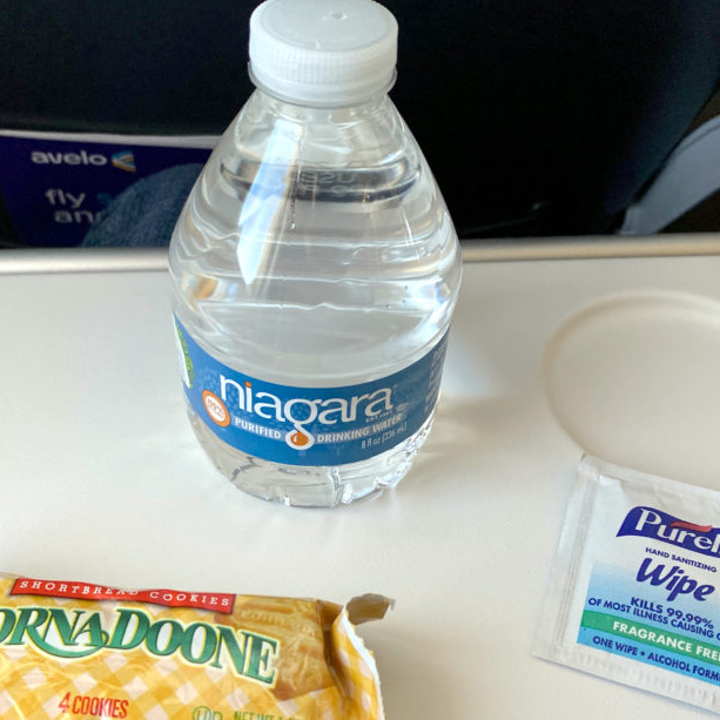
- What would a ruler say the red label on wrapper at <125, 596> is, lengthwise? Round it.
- Along its longest axis, the red label on wrapper at <125, 596> measures 2 inches.
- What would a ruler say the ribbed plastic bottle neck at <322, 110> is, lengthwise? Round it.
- Along its longest axis, the ribbed plastic bottle neck at <322, 110> measures 1 inch.
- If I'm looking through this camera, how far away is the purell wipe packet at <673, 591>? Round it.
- The purell wipe packet at <673, 591> is at a depth of 9 inches.
